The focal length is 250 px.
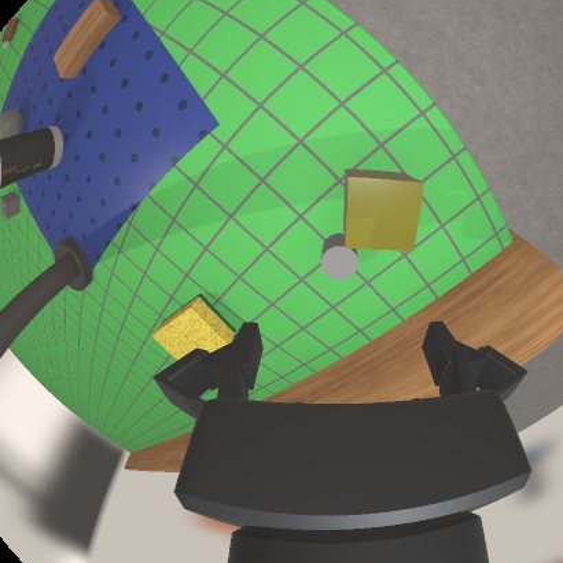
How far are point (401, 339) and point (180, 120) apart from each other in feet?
1.091

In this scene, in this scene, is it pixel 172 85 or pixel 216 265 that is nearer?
pixel 172 85

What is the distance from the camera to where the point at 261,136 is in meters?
0.201

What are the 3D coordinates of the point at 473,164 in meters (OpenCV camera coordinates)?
(0.174, -0.113, 0.169)

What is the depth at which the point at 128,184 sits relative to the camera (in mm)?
245

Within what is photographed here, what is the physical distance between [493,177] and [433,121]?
3.325 ft

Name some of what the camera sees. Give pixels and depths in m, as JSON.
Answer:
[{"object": "cylinder", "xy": [338, 258], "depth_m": 0.218}, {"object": "sponge", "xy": [194, 328], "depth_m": 0.299}, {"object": "cube", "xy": [381, 210], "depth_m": 0.165}]

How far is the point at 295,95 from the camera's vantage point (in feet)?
0.578

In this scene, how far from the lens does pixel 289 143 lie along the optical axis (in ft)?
0.658

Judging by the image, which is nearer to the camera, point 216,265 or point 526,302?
point 526,302

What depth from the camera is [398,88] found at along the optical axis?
0.153 m

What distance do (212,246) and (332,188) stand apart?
0.464 ft

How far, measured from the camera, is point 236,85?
0.178 metres

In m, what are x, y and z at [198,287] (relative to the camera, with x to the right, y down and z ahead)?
(-0.104, 0.007, 0.305)

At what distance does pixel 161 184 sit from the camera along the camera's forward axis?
0.792ft

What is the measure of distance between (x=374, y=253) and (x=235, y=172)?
158 mm

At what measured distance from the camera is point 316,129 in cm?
19.0
